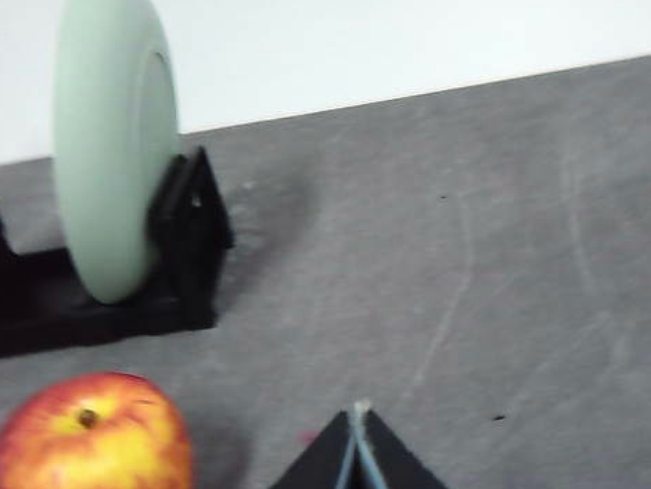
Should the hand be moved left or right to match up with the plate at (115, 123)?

left

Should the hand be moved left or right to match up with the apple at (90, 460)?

left

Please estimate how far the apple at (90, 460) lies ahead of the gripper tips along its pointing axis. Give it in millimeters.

roughly 73 millimeters

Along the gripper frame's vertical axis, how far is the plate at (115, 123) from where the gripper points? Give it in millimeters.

up by 44 millimeters

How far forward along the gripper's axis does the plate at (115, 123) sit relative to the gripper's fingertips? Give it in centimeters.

roughly 21.0 centimeters

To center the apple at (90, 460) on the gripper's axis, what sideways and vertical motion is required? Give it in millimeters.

left by 95 millimeters and down by 60 millimeters

